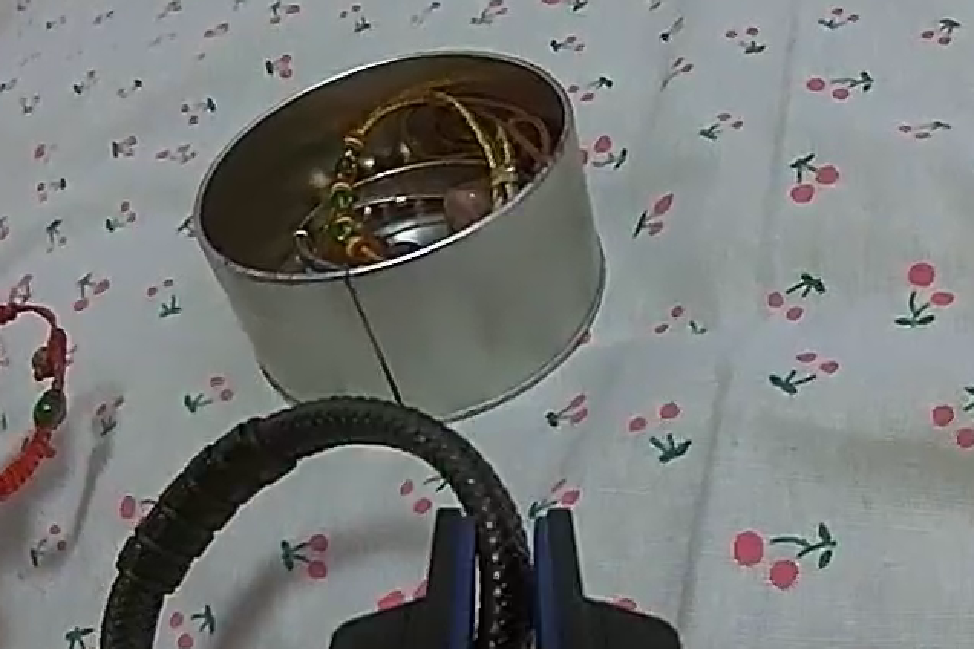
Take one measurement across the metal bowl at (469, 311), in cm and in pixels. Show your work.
True size ≈ 8.7 cm
Edges: (220, 284), (588, 202)
Apparent size = sqrt((588 - 220)^2 + (284 - 202)^2) = 377 px
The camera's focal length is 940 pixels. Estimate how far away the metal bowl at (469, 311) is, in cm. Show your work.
Depth = focal length * true size / apparent size = 940 * 8.7 / 377 = 21.7 cm
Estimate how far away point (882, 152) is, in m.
0.221
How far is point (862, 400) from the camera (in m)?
0.167
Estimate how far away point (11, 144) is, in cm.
36.7
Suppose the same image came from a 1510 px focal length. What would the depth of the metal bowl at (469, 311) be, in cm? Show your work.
Depth = focal length * true size / apparent size = 1510 * 8.7 / 377 = 34.8 cm
